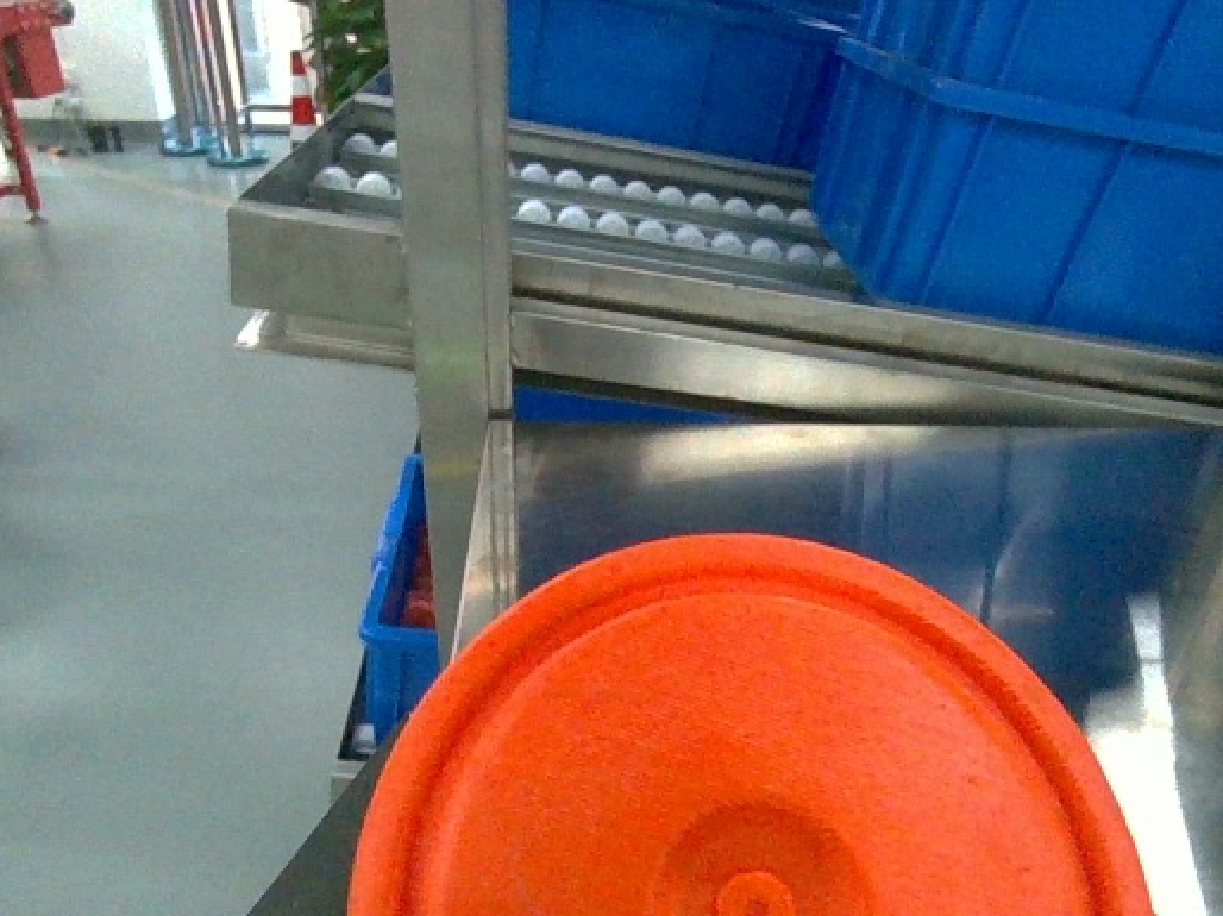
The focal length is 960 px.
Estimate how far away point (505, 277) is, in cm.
61.9
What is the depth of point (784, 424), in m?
0.67
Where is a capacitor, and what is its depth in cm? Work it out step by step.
Location: (755, 826)
Opposite edges: (369, 810), (1117, 810)
Size in pixels = 1117 - 369 = 748 px
True size ≈ 5.0 cm
Distance = focal length * true size / size in pixels = 960 * 5.0 / 748 = 6.4 cm
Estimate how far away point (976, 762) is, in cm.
6.4
